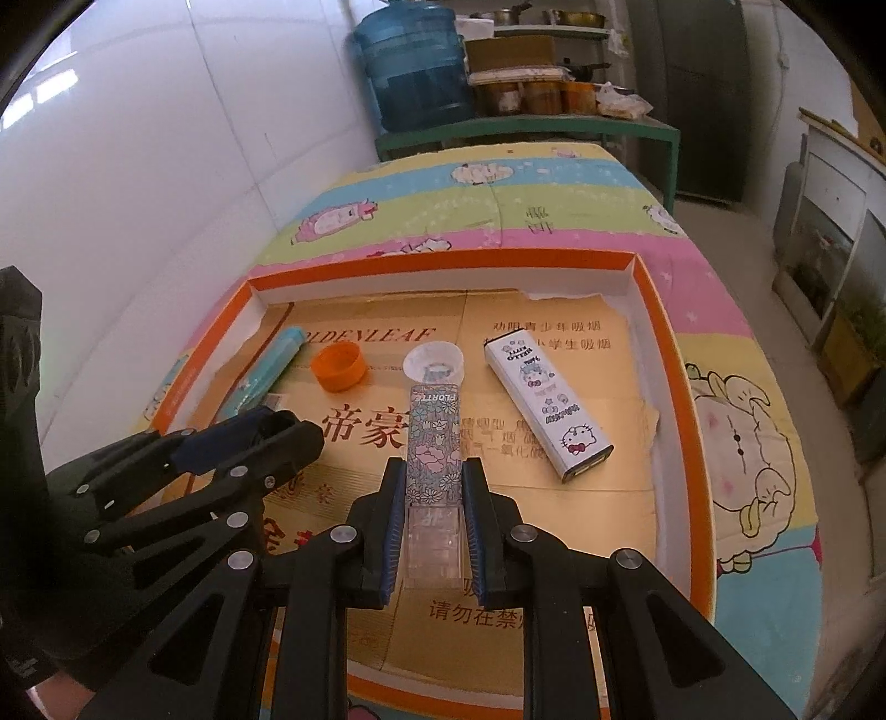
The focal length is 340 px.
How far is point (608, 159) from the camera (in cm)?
39.8
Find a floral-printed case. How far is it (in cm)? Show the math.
Location: (432, 453)
Opposite edges: (407, 445), (459, 445)
Apparent size = 459 − 407 = 52 px
Physical size ≈ 1.9 cm
Depth = focal length × physical size ÷ apparent size = 340 × 1.9 ÷ 52 = 12.4 cm
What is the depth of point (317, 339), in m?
0.228
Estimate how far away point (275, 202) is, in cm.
42.7
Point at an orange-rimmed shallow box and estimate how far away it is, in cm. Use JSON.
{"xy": [478, 281], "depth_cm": 21.8}
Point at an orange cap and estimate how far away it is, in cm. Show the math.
Location: (339, 366)
Opposite edges: (317, 379), (361, 353)
Apparent size = √((361 − 317)² + (379 − 353)²) = 51 px
Physical size ≈ 2.9 cm
Depth = focal length × physical size ÷ apparent size = 340 × 2.9 ÷ 51 = 19.3 cm
